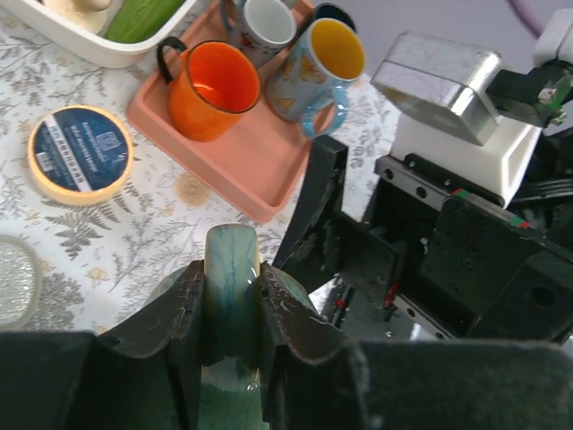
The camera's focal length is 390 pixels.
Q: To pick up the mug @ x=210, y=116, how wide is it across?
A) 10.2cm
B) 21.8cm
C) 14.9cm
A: A
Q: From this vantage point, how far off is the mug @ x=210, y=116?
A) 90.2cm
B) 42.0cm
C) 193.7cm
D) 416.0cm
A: B
